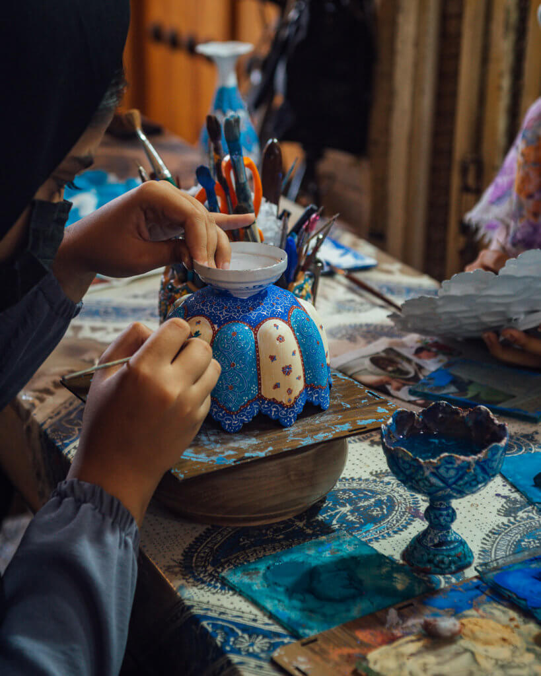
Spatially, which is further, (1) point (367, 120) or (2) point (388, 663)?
(1) point (367, 120)

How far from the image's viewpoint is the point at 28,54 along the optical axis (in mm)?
602

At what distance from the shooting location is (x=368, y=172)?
123 inches

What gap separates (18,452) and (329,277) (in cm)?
77

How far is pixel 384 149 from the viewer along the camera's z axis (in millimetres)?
3029

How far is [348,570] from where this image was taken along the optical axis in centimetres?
75

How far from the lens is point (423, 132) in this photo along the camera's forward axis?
9.40 feet

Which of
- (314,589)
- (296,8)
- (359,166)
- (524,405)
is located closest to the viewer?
(314,589)

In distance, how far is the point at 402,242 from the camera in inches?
121

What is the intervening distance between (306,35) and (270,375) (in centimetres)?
213

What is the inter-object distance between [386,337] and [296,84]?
1.72m

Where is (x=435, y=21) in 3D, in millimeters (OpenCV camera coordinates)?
(623, -1196, 2725)

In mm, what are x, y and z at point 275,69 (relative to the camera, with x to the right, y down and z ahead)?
(18, -1035, 2783)

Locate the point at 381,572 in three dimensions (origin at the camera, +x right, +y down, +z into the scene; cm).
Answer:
(11, 24, 74)

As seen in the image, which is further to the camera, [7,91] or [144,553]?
[144,553]

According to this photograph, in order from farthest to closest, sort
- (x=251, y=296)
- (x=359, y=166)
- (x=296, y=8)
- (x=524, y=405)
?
(x=359, y=166) → (x=296, y=8) → (x=524, y=405) → (x=251, y=296)

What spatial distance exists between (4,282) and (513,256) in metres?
1.05

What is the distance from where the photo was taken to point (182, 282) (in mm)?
1100

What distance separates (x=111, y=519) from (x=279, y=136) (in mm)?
2506

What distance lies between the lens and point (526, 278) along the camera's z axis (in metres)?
1.06

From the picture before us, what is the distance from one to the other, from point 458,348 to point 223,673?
2.53ft

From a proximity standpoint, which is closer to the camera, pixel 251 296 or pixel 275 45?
pixel 251 296

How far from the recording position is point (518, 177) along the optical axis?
53.7 inches
